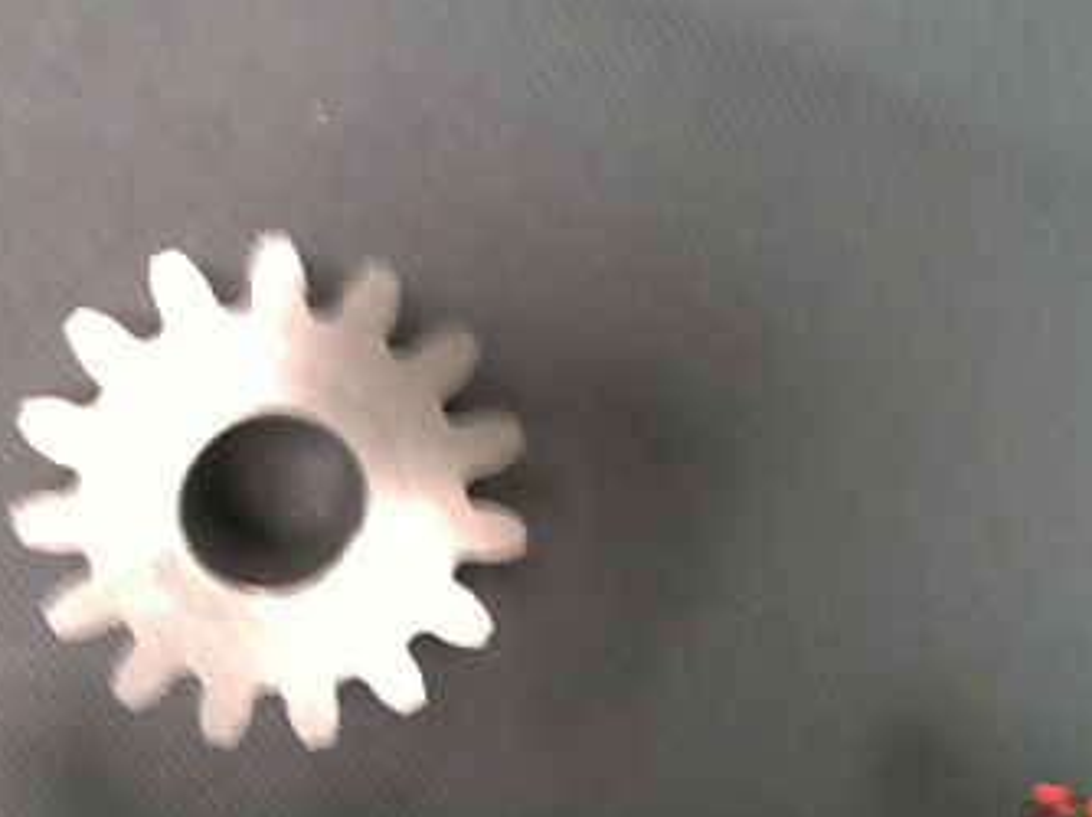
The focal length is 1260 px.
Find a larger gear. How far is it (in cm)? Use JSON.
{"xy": [223, 367], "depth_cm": 11.0}
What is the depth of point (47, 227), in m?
0.13
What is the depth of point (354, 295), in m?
0.11
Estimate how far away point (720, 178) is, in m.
0.13
